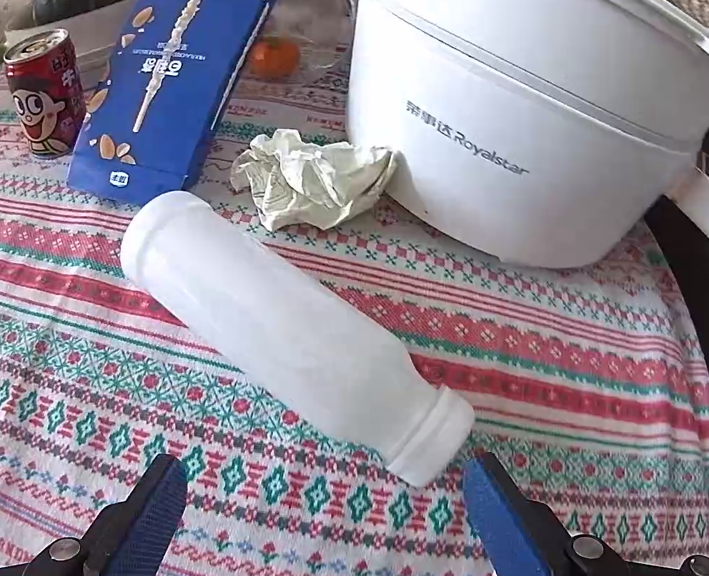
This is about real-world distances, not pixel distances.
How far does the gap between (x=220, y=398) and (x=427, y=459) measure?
0.092 metres

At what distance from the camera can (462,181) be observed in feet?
0.677

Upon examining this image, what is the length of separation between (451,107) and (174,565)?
0.732ft

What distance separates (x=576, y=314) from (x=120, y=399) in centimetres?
24.7

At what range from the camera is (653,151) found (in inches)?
6.29

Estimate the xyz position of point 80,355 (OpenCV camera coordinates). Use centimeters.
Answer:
(-12.9, 2.9, 17.7)

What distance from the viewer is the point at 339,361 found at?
15.2cm

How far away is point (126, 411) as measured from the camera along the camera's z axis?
0.167 meters

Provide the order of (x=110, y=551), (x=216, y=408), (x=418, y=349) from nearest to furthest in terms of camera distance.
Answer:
(x=110, y=551)
(x=216, y=408)
(x=418, y=349)

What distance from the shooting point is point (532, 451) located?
0.186m

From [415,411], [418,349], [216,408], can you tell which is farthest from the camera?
[418,349]

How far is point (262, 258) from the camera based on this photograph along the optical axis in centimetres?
16.9

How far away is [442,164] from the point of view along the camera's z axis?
8.08 inches

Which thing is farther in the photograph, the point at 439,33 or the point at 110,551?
the point at 439,33

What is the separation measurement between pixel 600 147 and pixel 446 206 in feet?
0.284

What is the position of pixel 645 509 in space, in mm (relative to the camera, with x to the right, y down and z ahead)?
(157, 110, 173)

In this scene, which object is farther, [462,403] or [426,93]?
[426,93]

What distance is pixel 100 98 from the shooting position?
0.729 feet

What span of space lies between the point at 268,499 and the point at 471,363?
0.115m

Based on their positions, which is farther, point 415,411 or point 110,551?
point 415,411

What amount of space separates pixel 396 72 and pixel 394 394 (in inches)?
5.87

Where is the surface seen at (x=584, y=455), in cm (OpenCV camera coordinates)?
(11.8, 8.0, 18.8)

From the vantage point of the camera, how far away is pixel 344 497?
16.3 centimetres
